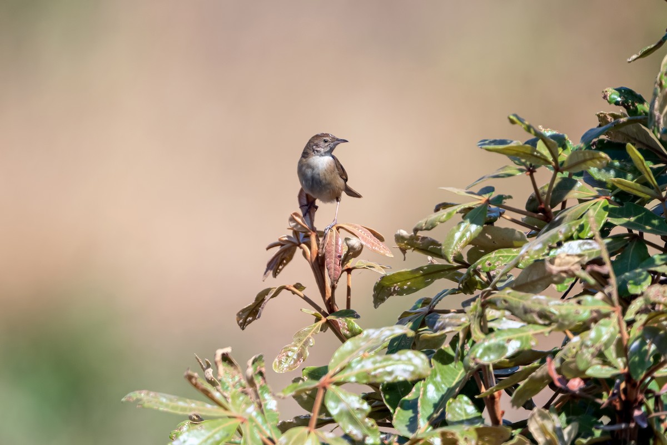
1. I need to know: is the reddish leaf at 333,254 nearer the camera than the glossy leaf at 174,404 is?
No
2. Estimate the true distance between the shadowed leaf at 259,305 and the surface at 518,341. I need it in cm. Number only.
41.0
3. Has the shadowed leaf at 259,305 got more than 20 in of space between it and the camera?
Yes
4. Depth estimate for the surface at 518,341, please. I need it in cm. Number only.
82.7
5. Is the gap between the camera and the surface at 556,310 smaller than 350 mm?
No
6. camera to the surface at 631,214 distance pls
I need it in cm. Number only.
92.9
